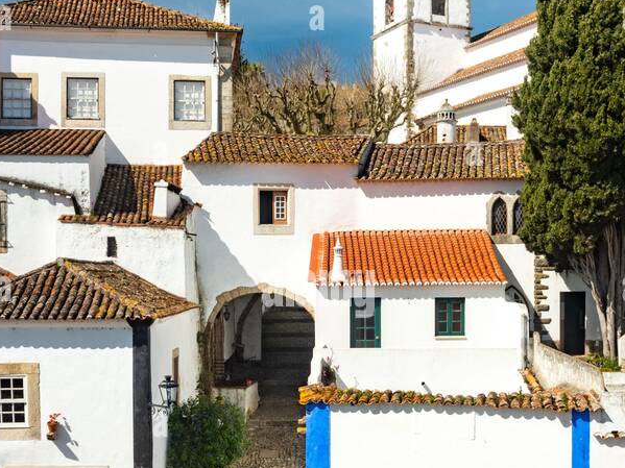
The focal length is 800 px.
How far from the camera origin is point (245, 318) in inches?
1179

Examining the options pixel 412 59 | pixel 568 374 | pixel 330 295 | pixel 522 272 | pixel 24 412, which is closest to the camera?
pixel 24 412

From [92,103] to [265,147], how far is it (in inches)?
241

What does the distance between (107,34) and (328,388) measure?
1687 centimetres

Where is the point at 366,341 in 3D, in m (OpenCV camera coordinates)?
(1.30, 2.57, 18.97)

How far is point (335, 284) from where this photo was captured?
1881 cm

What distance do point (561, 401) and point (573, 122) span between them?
10.4m

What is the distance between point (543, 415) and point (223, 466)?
6.81 meters

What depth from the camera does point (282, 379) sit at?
92.9 ft

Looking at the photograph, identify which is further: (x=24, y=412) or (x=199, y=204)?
(x=199, y=204)

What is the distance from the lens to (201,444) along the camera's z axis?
600 inches

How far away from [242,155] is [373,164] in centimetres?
374

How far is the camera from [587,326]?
75.3 ft

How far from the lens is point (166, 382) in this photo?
1440cm

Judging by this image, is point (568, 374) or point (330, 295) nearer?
point (568, 374)

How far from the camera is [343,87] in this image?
4283 cm

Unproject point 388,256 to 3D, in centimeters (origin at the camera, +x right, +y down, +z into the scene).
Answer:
(192, 61, 2030)

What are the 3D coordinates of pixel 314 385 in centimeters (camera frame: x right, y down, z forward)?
(4, 265, 1383)

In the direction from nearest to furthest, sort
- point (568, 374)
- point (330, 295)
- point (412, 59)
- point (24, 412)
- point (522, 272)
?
1. point (24, 412)
2. point (568, 374)
3. point (330, 295)
4. point (522, 272)
5. point (412, 59)

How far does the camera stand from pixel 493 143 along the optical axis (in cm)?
2402

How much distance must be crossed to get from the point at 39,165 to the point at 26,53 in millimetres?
6060

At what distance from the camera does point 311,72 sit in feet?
119

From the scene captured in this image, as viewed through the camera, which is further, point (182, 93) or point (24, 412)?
point (182, 93)
